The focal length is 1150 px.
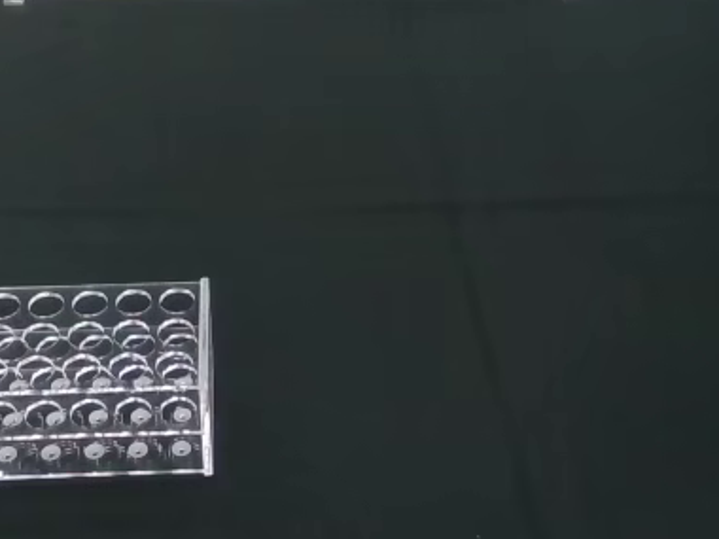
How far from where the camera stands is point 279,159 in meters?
0.869

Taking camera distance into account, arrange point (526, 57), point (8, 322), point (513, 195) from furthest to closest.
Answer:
1. point (526, 57)
2. point (513, 195)
3. point (8, 322)

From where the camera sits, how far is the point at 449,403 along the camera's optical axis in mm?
698

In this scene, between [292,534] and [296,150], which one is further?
[296,150]

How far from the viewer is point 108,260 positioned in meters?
0.773

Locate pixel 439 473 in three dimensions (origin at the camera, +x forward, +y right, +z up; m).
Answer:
(0.657, 0.045, -0.115)

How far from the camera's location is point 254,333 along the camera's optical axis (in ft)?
2.394

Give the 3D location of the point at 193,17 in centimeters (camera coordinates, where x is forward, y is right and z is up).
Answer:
(102.0, -14.7, 22.5)

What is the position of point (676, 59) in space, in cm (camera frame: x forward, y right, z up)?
(100.9, 26.7, 17.9)

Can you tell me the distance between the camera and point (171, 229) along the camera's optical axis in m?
0.801

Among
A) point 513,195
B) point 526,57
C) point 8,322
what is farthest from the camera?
point 526,57

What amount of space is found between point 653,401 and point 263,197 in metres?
0.303

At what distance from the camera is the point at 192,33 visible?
1.000 metres

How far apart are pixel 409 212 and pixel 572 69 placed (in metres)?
0.247

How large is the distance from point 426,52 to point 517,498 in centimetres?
46.9

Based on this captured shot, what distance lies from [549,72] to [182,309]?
0.420m

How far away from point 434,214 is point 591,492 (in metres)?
0.251

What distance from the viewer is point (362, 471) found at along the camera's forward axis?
2.146 ft

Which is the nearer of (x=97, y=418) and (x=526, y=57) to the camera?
(x=97, y=418)

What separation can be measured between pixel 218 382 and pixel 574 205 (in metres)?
0.307

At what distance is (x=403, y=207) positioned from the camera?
83.6 centimetres

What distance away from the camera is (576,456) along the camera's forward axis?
675mm

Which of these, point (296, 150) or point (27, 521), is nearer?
point (27, 521)
